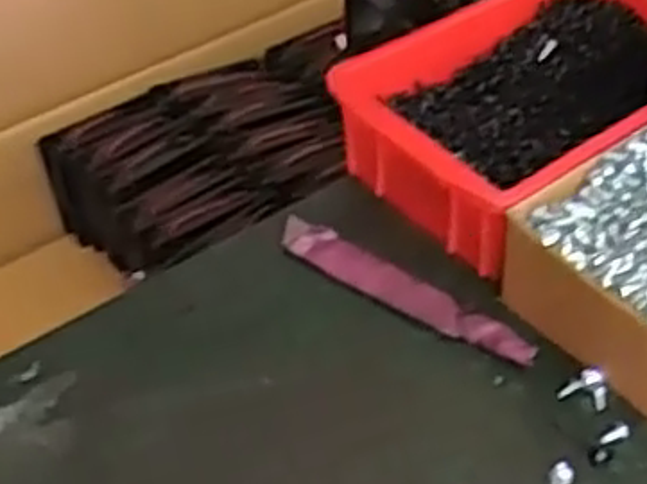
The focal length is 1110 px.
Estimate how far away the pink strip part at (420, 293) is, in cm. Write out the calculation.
Edges: (284, 228), (531, 364)
True size ≈ 13.4 cm
Size in pixels = √((531 - 284)² + (364 - 228)²) = 282 px
Distance = focal length × true size / size in pixels = 1110 × 13.4 / 282 = 52.7 cm
